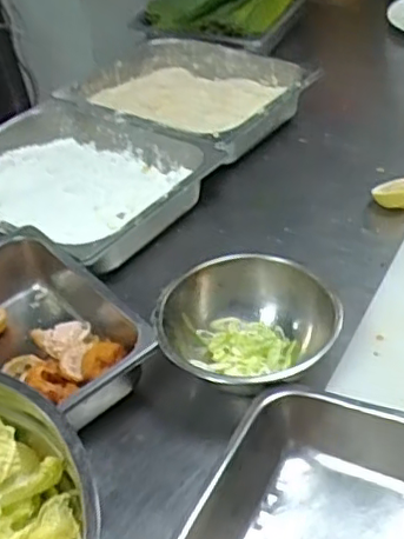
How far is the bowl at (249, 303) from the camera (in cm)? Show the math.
Endpoints: (151, 322), (343, 322)
True size: about 18.4 cm
Size in pixels = 343 - 151 = 192 px
Focal length: about 710 px
Depth = focal length * true size / size in pixels = 710 * 18.4 / 192 = 68.0 cm
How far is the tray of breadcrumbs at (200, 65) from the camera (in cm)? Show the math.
Endpoints: (53, 97), (319, 73)
True size: about 40.1 cm
Size in pixels = sqrt((319 - 53)^2 + (97 - 73)^2) = 267 px
Depth = focal length * true size / size in pixels = 710 * 40.1 / 267 = 106.6 cm
